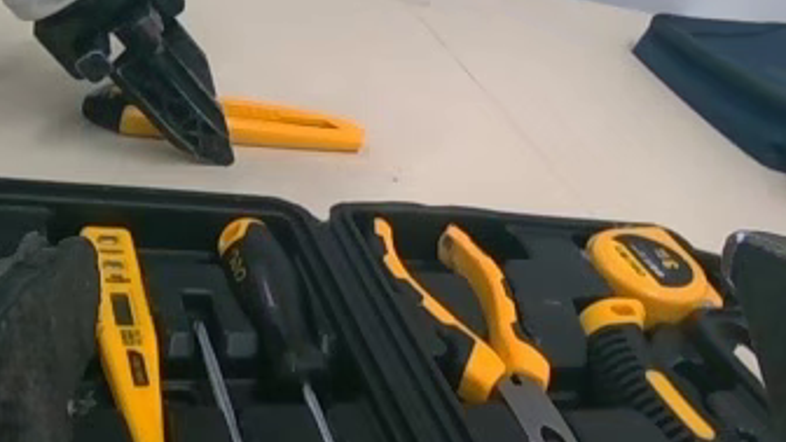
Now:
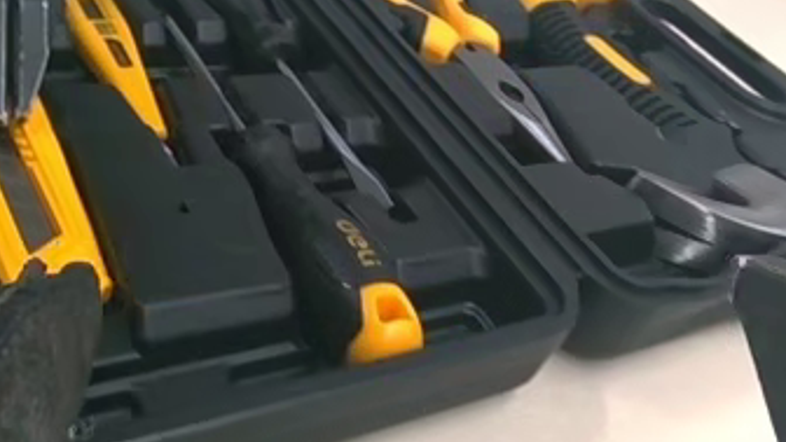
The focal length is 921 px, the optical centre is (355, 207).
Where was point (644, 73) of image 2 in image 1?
[708, 423]
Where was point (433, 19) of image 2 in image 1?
[480, 345]
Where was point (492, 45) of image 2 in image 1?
[541, 379]
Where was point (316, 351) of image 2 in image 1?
out of view
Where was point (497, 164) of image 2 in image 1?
out of view
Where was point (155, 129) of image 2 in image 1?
out of view
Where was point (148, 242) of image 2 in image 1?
out of view
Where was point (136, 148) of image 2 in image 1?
out of view
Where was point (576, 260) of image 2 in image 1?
out of view
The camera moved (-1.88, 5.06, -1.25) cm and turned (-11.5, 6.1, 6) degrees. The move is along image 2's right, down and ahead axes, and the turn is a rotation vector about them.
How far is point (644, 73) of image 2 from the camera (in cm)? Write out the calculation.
Match in image 1: (708, 423)
Lens distortion: small
Without the rotation = (708, 423) rotated by (11.5, -6.1, -6) degrees = (603, 200)
Shift in y = 200 - 73 = 127 px
Pixels from centre = 200 - 207 = -7 px
Depth = (focal length * move down - pixels from centre * move ahead) / shift = (921 * 5.06 - (-7) * (-1.25)) / 127 = (4660.26 - 8.75) / 127 = 4651.51 / 127 = 36.6 cm
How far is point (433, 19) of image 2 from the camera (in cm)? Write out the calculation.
Match in image 1: (480, 345)
Lens distortion: small
Without the rotation = (480, 345) rotated by (11.5, -6.1, -6) degrees = (384, 150)
Shift in y = 150 - 19 = 131 px
Pixels from centre = 150 - 207 = -57 px
Depth = (focal length * move down - pixels from centre * move ahead) / shift = (921 * 5.06 - (-57) * (-1.25)) / 131 = (4660.26 - 71.25) / 131 = 4589.01 / 131 = 35.0 cm
